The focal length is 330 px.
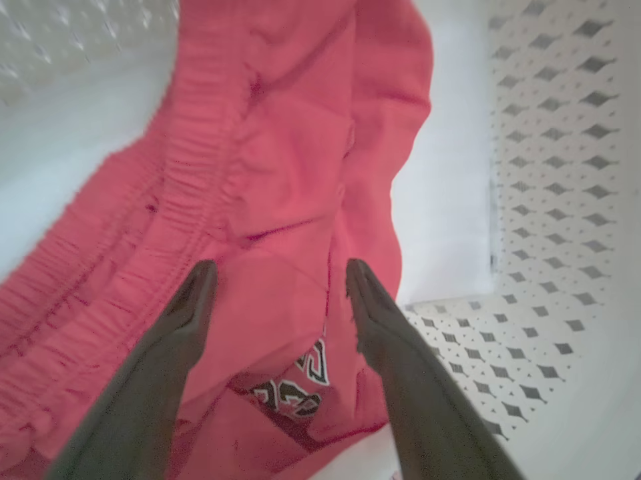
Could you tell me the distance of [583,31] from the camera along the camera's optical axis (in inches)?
4.51

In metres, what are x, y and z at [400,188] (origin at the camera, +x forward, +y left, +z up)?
(0.177, -0.042, 0.028)

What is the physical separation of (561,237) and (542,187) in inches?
1.01

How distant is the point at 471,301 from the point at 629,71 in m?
0.135

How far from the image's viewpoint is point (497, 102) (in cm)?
15.2

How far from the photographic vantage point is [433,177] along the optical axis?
0.591 ft

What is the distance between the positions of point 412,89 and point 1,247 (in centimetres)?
16.3

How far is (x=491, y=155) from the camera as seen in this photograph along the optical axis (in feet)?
0.552

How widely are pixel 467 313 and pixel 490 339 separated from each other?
20 mm

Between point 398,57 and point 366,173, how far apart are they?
1.73 inches

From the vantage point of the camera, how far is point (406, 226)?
0.619 ft

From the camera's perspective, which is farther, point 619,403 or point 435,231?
point 435,231

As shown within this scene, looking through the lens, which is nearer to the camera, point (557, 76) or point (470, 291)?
point (557, 76)

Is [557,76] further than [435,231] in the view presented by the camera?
No

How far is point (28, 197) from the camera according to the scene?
0.104 m

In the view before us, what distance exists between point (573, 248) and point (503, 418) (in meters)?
0.085

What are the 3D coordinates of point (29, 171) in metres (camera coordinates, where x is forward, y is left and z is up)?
(0.102, 0.101, 0.024)

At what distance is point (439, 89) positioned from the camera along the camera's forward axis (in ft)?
0.514

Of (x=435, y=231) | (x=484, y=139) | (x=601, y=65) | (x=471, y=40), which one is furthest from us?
(x=435, y=231)

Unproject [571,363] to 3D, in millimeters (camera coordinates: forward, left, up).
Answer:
(161, -117, -58)

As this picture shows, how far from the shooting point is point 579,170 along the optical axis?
0.468 ft

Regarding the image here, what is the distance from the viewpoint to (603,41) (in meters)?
0.113

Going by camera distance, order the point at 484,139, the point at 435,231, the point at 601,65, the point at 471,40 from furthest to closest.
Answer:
the point at 435,231 → the point at 484,139 → the point at 471,40 → the point at 601,65
